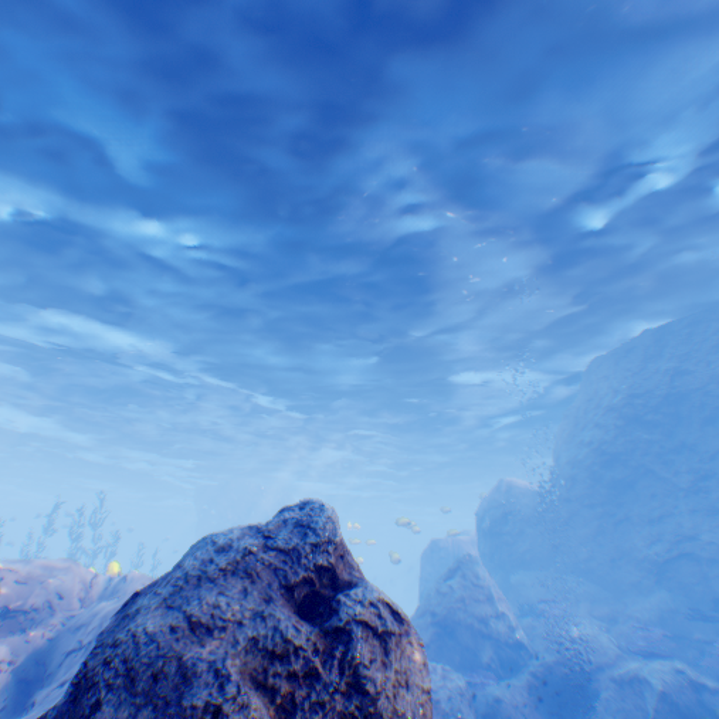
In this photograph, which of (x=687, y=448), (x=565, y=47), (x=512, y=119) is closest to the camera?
(x=565, y=47)

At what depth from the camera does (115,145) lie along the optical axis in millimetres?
9777

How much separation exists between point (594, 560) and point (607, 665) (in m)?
4.72

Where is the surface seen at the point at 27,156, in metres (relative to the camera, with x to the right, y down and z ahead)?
(-7.76, -4.73, 10.01)

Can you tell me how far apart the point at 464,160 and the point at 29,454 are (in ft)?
142

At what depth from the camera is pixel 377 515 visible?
2661 inches

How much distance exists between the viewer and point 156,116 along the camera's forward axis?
9.17 metres

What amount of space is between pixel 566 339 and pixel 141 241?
1534cm

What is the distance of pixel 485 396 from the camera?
23397mm

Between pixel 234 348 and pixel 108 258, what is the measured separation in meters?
6.47

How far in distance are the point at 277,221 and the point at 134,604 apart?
410 inches

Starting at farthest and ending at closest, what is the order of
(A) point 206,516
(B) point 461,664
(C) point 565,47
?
1. (A) point 206,516
2. (B) point 461,664
3. (C) point 565,47

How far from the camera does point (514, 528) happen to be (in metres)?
19.1

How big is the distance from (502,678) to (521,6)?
627 inches

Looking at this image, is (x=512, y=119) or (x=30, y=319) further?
(x=30, y=319)

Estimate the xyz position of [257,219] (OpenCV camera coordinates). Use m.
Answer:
(-2.77, -3.75, 11.91)

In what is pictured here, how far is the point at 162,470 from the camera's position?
138 ft

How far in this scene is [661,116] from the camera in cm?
942

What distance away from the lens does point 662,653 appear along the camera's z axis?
43.9ft

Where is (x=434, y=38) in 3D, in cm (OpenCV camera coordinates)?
(128, -560, 795)

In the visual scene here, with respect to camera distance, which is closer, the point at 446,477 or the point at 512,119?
the point at 512,119

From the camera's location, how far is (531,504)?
19.0 m

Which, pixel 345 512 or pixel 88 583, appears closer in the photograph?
pixel 88 583
